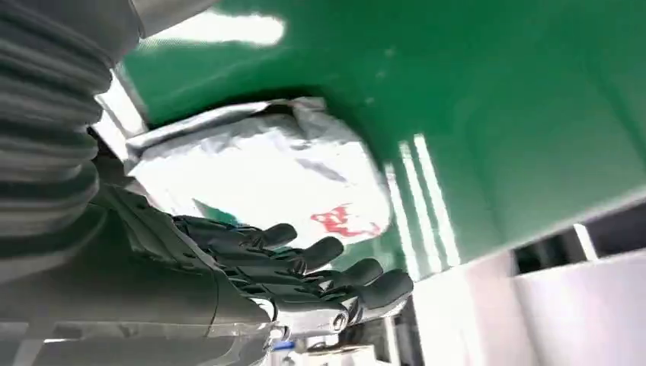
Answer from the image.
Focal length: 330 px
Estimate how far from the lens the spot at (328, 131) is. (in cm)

Around 25.0 centimetres

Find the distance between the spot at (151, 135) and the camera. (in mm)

Around 284 millimetres

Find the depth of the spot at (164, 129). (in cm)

Around 27.8 centimetres

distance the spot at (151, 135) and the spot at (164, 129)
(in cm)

Around 1.6 centimetres

